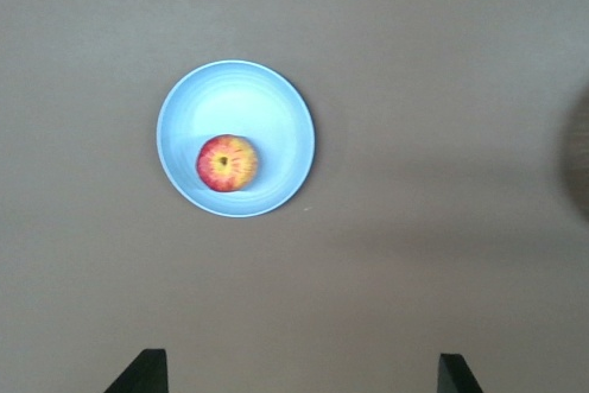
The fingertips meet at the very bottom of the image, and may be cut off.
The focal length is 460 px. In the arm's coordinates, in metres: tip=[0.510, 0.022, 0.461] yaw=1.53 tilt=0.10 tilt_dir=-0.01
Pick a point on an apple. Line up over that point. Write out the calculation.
Apple: pixel (227, 162)
Spot straight below the gripper: (323, 186)
Error right in the picture: about -0.114 m
Error up in the picture: about 0.041 m
Picture right, in the arm's axes = (cos(yaw), sin(yaw)) = (cos(1.53), sin(1.53)) = (0.041, 0.999)
Picture up, in the arm's axes = (-sin(yaw), cos(yaw)) = (-0.999, 0.041)
Move = error right * picture right + error up * picture up = -0.114 * (0.041, 0.999) + 0.041 * (-0.999, 0.041) = (-0.046, -0.112) m
New position = tip + move = (0.510, 0.022) + (-0.046, -0.112) = (0.464, -0.090) m
Length of the move = sqrt((-0.046)^2 + (-0.112)^2) = 0.121 m
Lined up to begin with (within 0.02 m)? 0.121 >= 0.02, so no
